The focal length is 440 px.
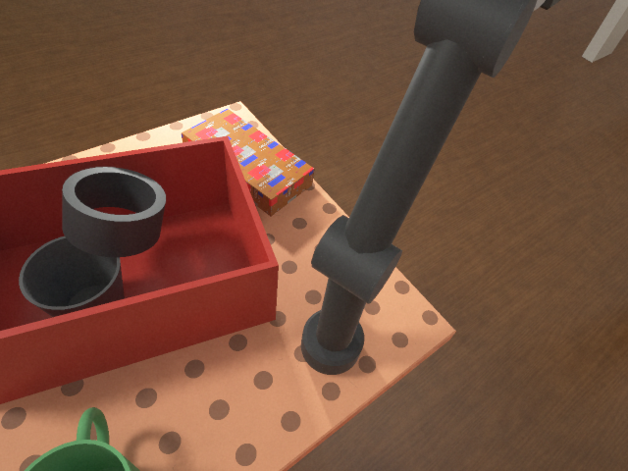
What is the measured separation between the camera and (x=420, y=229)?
179.0cm

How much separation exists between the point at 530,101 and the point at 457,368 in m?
1.733

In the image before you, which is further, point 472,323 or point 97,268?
point 472,323

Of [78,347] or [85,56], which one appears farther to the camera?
[85,56]

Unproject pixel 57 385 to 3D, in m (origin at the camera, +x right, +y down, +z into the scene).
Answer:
(-0.261, 0.153, 0.475)

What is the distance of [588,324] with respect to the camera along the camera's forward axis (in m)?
1.586

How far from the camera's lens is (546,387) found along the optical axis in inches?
56.13

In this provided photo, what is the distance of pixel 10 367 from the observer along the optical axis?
420 mm

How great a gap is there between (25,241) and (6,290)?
0.065 meters

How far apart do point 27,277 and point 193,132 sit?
307mm

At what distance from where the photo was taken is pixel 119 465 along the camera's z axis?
42.8cm

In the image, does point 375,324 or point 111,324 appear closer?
point 111,324

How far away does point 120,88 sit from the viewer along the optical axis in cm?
213.5

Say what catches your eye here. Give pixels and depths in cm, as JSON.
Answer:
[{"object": "mug", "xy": [85, 449], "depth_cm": 37.5}, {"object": "cup", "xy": [70, 279], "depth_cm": 52.0}, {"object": "box", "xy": [258, 160], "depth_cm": 65.5}]

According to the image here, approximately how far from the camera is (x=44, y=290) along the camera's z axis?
488 millimetres

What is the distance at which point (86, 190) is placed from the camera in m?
0.498

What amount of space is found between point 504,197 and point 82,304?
6.134 ft

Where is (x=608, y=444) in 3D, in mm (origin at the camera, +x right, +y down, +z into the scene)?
(922, 656, 1328)
